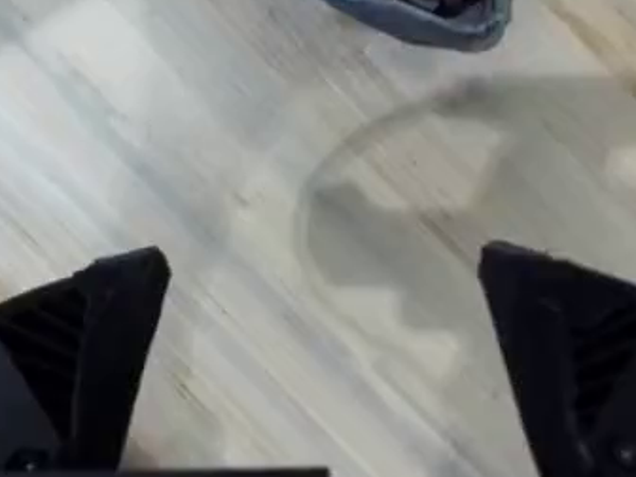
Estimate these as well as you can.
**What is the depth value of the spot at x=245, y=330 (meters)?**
Approx. 0.465 meters

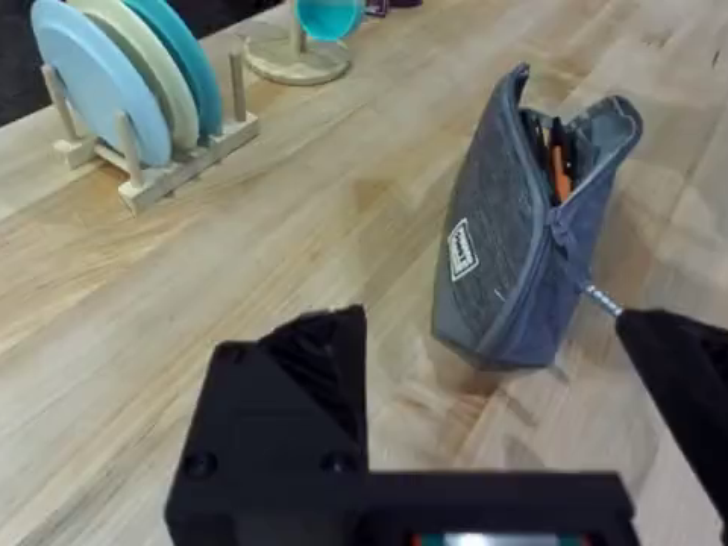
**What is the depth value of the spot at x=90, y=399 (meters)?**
Approx. 0.290 meters

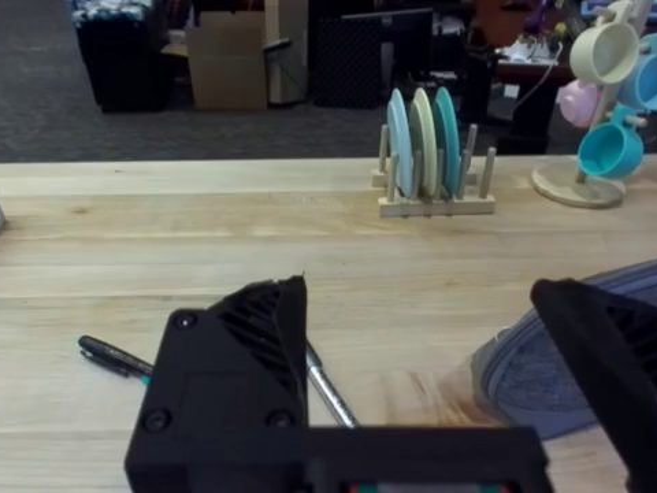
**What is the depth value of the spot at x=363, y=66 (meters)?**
Approx. 3.068 meters

